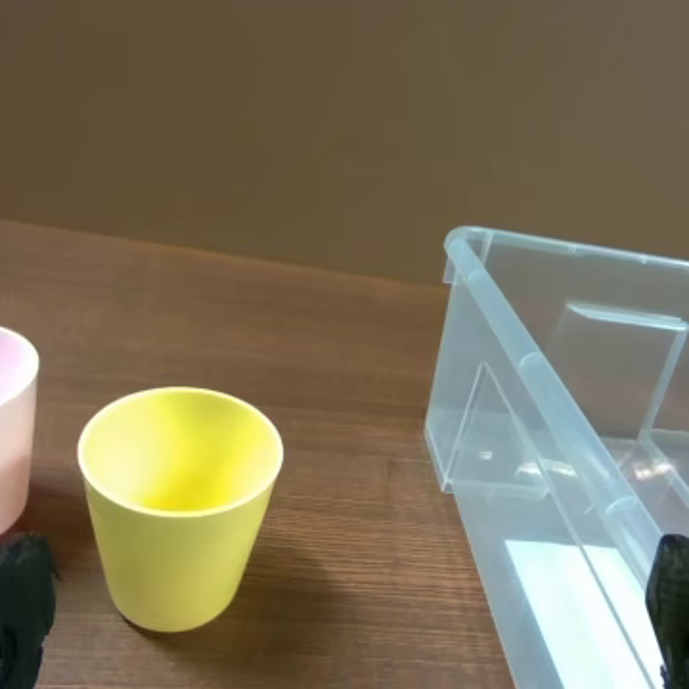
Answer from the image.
What is the projected distance from the fingertips to the yellow cup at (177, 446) along the approach direction?
Options: 160 millimeters | 112 millimeters
160 millimeters
From the wrist camera view, how far is the container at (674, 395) from the fingertips?
Options: 417 millimeters | 228 millimeters
417 millimeters
How far must the arm move sideways so the gripper is aligned with the yellow cup?
Options: 80 millimeters to the left | 80 millimeters to the right
80 millimeters to the left
